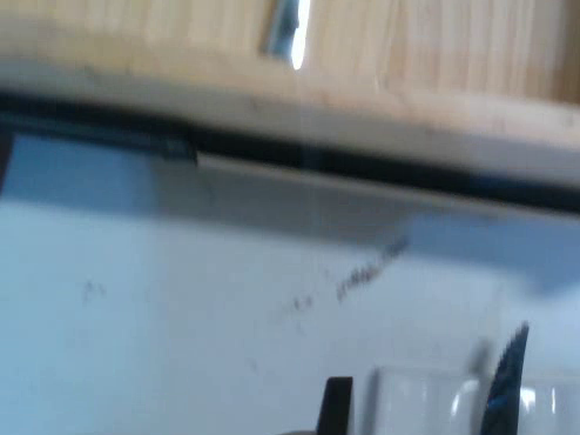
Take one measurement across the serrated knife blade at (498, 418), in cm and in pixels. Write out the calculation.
Actual span ≈ 1.5 cm
Opposite edges: (483, 417), (518, 421)
Apparent span = √((518 − 483)² + (421 − 417)²) = 35 px
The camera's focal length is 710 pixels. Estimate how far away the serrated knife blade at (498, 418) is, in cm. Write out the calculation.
Depth = focal length × actual span / apparent span = 710 × 1.5 / 35 = 30.4 cm
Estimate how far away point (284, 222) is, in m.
0.347
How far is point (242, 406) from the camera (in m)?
0.330
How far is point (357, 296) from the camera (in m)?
0.343
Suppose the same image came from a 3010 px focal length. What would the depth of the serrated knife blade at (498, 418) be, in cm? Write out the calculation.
Depth = focal length × actual span / apparent span = 3010 × 1.5 / 35 = 129.0 cm
